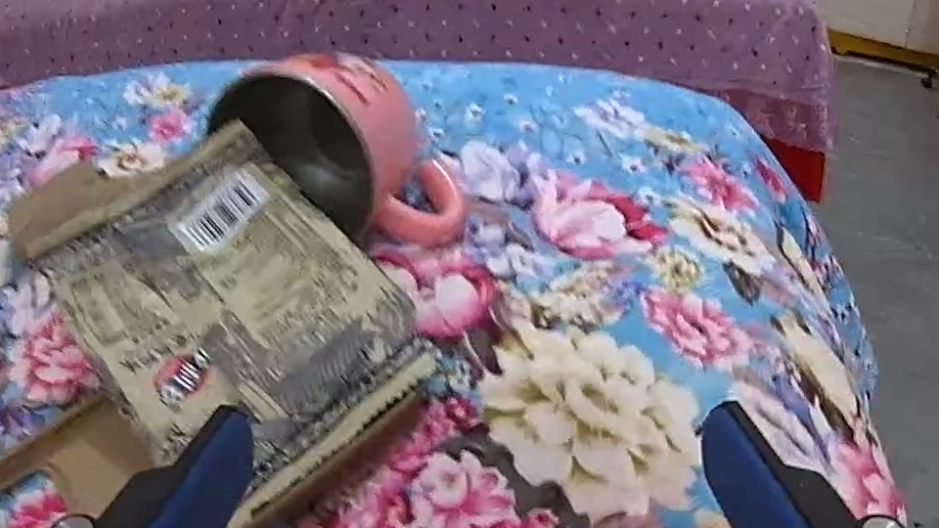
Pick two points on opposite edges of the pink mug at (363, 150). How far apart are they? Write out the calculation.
Physical size: about 10.2 cm
Endpoints: (253, 68), (463, 224)
Size in the image = sqrt((463 - 253)^2 + (224 - 68)^2) = 262 px
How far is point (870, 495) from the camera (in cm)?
13.9
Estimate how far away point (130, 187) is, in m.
0.20
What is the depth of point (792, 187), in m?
0.31
